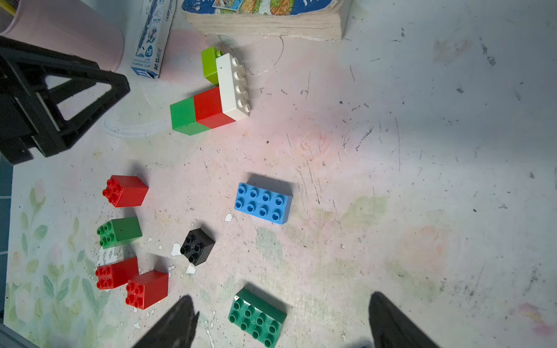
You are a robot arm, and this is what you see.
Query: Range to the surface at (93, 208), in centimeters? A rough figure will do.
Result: 38 cm
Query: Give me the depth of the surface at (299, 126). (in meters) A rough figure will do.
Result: 0.26 m
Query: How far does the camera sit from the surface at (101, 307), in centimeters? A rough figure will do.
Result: 36 cm
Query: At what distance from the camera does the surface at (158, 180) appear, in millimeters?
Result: 330 mm
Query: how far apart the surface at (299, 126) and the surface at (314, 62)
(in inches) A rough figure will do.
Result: 3 in
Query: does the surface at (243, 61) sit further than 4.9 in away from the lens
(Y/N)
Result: Y
